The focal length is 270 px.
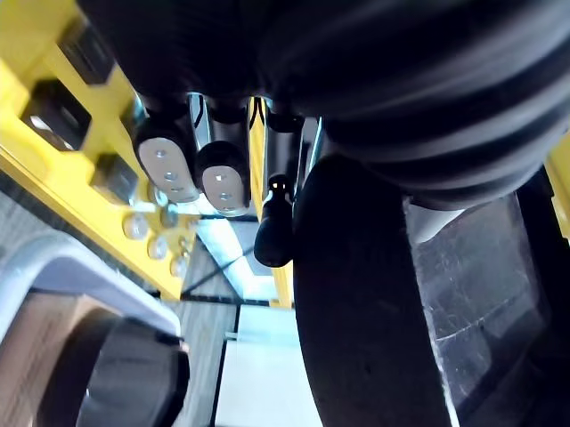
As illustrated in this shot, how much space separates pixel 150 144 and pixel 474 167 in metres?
0.10

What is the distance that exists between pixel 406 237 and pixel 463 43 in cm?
4.8

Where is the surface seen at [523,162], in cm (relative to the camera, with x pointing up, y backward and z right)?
(1.7, -7.5, 6.5)

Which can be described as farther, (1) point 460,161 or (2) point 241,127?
(2) point 241,127

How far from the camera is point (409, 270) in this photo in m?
0.08

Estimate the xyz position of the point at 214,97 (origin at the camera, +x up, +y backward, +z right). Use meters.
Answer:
(0.038, -0.081, -0.023)

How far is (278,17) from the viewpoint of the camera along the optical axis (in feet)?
0.19

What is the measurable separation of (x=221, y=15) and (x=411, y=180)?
2.58 inches

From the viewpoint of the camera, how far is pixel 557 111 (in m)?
0.06

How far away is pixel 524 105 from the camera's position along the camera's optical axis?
0.197 ft

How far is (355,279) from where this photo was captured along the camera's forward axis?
0.08m

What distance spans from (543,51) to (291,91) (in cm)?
5.4

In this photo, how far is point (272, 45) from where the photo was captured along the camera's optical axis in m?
0.06

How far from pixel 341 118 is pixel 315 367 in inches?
2.88

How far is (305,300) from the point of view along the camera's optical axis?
0.281 feet

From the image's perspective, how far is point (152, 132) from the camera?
0.09 meters

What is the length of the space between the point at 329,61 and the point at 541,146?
0.06 meters

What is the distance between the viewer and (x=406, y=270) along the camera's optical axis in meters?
0.08

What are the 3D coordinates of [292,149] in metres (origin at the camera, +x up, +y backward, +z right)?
(0.027, -0.099, 0.000)

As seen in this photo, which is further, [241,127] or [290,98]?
[241,127]

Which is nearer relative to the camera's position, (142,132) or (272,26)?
(272,26)
